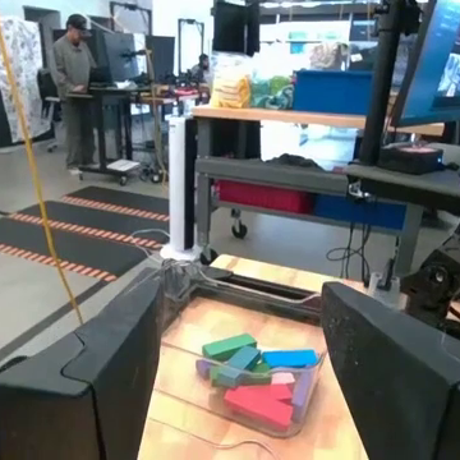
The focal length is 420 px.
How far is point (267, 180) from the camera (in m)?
2.321
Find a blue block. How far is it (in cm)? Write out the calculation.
Pixel: (295, 358)
Edge pixels: (264, 360), (316, 357)
Span in the image = √((316 − 264)² + (360 − 357)²) = 52 px
Real span ≈ 7.0 cm
Distance from the camera = focal length × real span ÷ span in the image = 420 × 7.0 ÷ 52 = 56.5 cm
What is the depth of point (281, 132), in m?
2.578
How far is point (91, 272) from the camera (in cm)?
258.0
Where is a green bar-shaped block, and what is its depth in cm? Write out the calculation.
Pixel: (219, 350)
Edge pixels: (203, 356), (256, 341)
Span in the image = √((256 − 203)² + (356 − 341)²) = 55 px
Real span ≈ 7.5 cm
Distance from the camera = focal length × real span ÷ span in the image = 420 × 7.5 ÷ 55 = 57.3 cm
